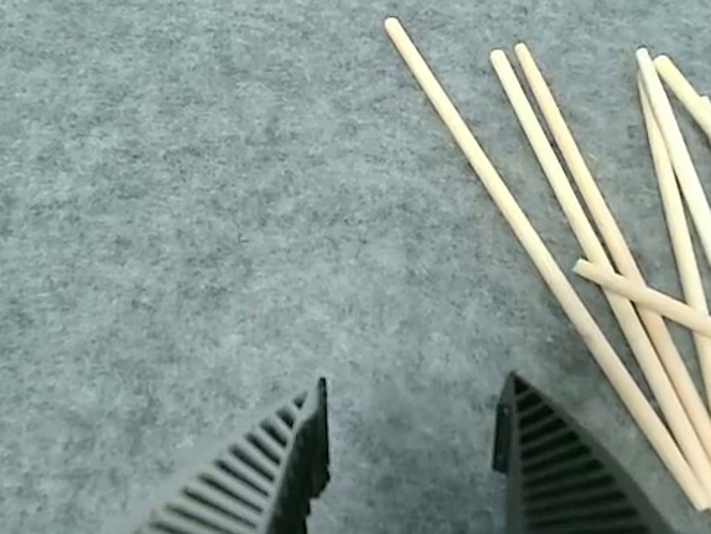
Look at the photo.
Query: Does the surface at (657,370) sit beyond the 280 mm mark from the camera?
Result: No
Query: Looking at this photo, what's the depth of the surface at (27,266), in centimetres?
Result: It's about 20.2 cm away.
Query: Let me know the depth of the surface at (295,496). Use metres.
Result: It's roughly 0.104 m from the lens.
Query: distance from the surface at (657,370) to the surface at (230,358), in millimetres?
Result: Approximately 124 mm.
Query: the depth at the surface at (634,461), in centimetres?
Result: Maybe 17.9 cm.
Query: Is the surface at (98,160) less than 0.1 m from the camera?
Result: No
